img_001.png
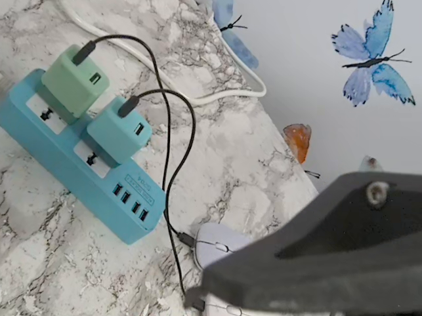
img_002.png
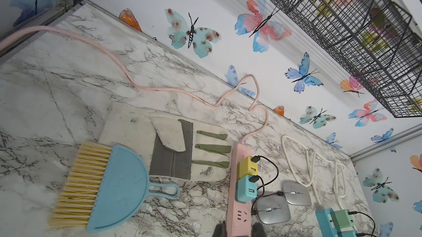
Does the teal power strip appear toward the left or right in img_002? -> right
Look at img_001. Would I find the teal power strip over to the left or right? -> left
